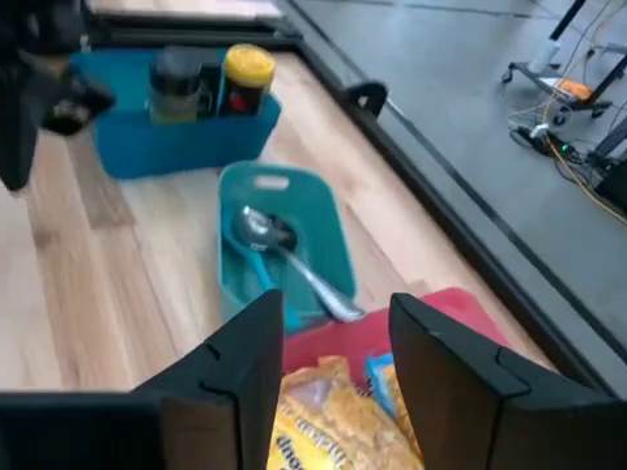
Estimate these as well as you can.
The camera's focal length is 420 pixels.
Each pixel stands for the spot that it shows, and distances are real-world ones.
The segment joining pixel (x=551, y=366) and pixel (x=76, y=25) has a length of 48.4 cm.
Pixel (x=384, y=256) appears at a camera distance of 44.9 cm.
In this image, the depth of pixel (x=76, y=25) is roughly 25.2 cm.
